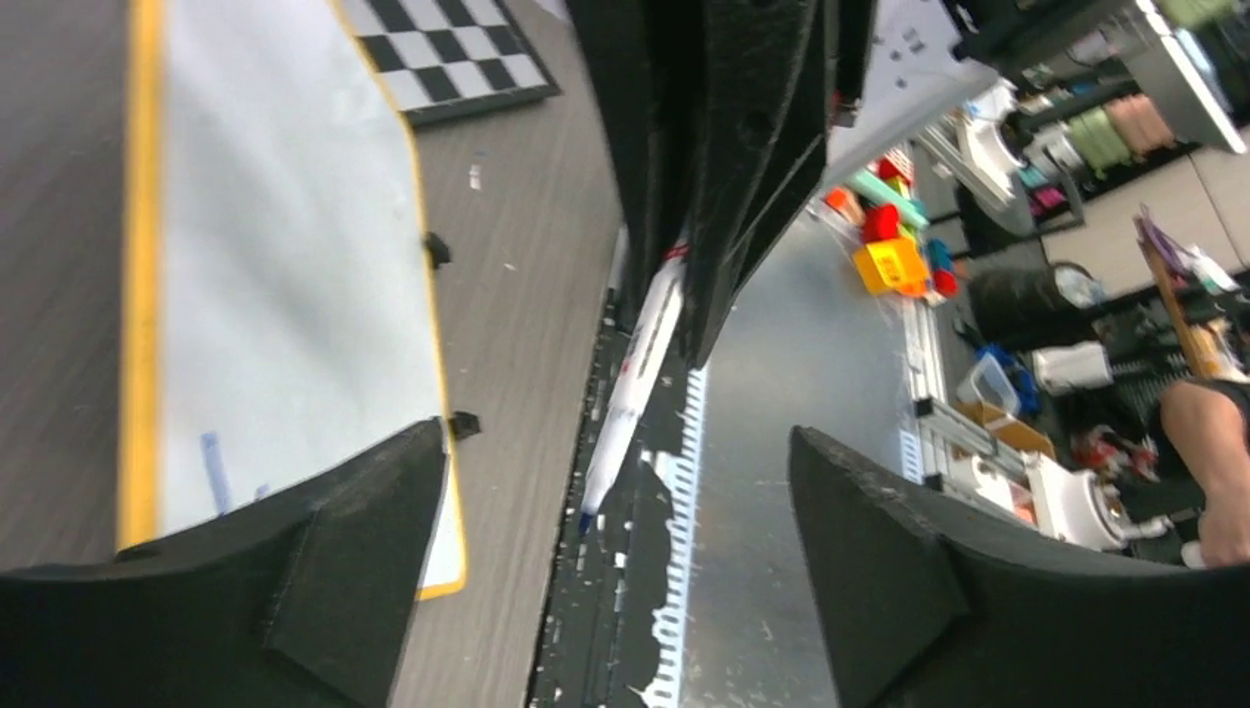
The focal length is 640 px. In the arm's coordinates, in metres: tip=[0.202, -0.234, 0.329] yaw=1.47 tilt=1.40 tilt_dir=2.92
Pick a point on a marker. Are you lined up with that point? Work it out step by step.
Marker: at (662, 306)
Where the gripper would land if it went straight down: (323, 595)
Gap right in the image ≈ 0.018 m
Gap up in the image ≈ 0.044 m
Image right, in the arm's axes = (cos(yaw), sin(yaw)) = (cos(1.47), sin(1.47)) = (0.101, 0.995)
Image up, in the arm's axes = (-sin(yaw), cos(yaw)) = (-0.995, 0.101)
Move = gap right · image right + gap up · image up = 0.018 · (0.101, 0.995) + 0.044 · (-0.995, 0.101) = (-0.042, 0.022) m
New position = tip + move = (0.202, -0.234) + (-0.042, 0.022) = (0.160, -0.212) m
Length of the move = √((-0.042)² + 0.022²) = 0.047 m
Lined up (within 0.02 m)? 0.047 ≥ 0.02, so no
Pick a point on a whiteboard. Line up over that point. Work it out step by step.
Whiteboard: at (283, 365)
Where the gripper would land if it went straight down: (323, 595)
Gap right in the image ≈ -0.064 m
Gap up in the image ≈ 0.056 m
Image right, in the arm's axes = (cos(yaw), sin(yaw)) = (cos(1.47), sin(1.47)) = (0.101, 0.995)
Image up, in the arm's axes = (-sin(yaw), cos(yaw)) = (-0.995, 0.101)
Move = gap right · image right + gap up · image up = -0.064 · (0.101, 0.995) + 0.056 · (-0.995, 0.101) = (-0.062, -0.058) m
New position = tip + move = (0.202, -0.234) + (-0.062, -0.058) = (0.140, -0.292) m
Length of the move = √((-0.062)² + (-0.058)²) = 0.085 m
Lined up to begin with (within 0.02 m)? 0.085 ≥ 0.02, so no
